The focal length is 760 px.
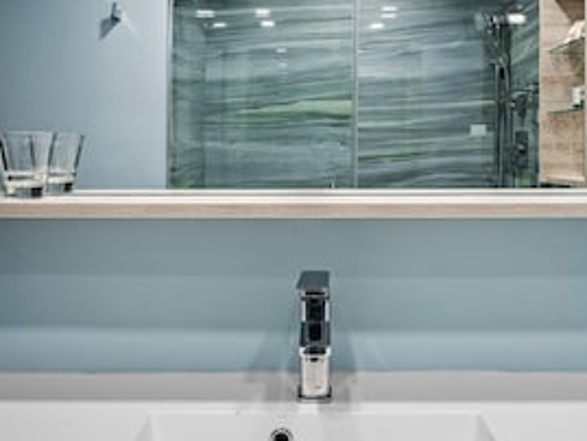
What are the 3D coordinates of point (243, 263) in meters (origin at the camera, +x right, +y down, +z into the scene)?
(-0.08, 0.07, 1.33)

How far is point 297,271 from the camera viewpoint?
1.33 metres

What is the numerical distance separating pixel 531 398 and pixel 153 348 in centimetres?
63

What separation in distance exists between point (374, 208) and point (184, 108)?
38 centimetres

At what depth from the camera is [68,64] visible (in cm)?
129

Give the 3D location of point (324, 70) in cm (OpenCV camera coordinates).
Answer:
(5, -25, 125)

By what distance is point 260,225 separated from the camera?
4.33 ft

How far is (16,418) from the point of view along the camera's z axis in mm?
1180

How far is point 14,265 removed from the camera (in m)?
1.35

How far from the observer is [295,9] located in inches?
49.0

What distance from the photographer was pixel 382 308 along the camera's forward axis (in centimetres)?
133

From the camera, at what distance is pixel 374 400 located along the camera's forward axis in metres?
1.22

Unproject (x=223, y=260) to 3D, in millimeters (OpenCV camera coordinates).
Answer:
(-118, 66, 1334)

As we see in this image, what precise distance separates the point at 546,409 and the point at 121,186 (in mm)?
768

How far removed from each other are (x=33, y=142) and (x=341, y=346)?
60 centimetres

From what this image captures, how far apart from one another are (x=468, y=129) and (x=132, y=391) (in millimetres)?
691

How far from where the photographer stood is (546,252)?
1.30 meters

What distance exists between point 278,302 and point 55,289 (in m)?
0.38
